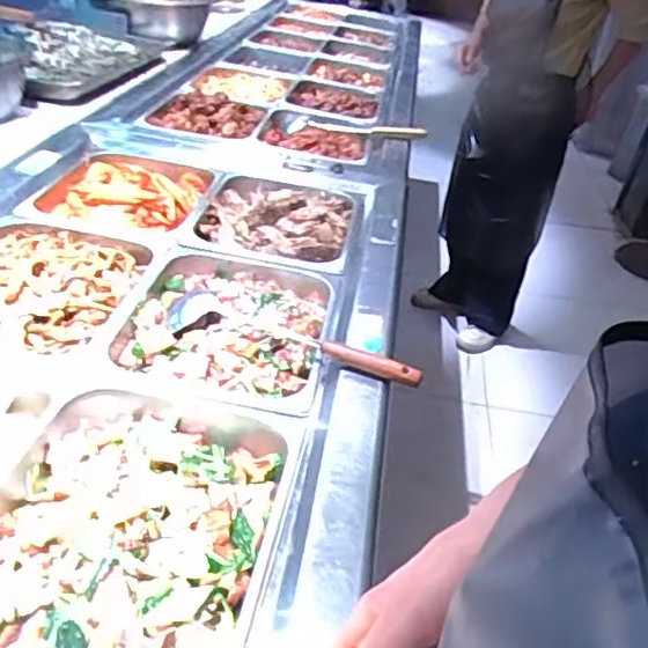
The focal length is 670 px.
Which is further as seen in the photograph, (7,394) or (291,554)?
(7,394)

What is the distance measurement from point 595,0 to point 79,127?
1.45 metres

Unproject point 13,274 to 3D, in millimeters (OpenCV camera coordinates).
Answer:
(-405, -64, 877)

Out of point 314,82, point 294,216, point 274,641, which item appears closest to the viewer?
point 274,641

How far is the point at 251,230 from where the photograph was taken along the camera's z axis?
1093mm

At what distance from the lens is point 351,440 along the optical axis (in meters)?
0.70

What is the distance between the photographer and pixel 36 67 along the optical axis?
1.44 meters

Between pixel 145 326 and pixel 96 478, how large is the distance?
9.46 inches

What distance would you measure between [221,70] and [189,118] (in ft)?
1.48

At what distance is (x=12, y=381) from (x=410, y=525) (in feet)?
4.75

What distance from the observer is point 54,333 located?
79.9 cm

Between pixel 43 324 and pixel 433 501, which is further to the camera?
pixel 433 501

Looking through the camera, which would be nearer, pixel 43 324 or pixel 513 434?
pixel 43 324

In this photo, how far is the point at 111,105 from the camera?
4.710 ft

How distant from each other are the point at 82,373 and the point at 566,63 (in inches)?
66.96

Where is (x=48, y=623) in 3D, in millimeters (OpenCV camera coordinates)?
(-219, 238, 535)

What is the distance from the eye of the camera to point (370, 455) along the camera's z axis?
68.6 cm

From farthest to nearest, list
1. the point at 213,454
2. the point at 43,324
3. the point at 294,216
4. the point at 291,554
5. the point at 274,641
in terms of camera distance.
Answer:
the point at 294,216 > the point at 43,324 > the point at 213,454 > the point at 291,554 > the point at 274,641

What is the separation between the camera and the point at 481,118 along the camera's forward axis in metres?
2.00

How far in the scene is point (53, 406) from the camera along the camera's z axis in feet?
2.38

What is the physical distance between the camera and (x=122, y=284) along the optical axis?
37.24 inches

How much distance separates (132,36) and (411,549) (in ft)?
5.20

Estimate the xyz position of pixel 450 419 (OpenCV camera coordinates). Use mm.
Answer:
(404, 305, 2149)
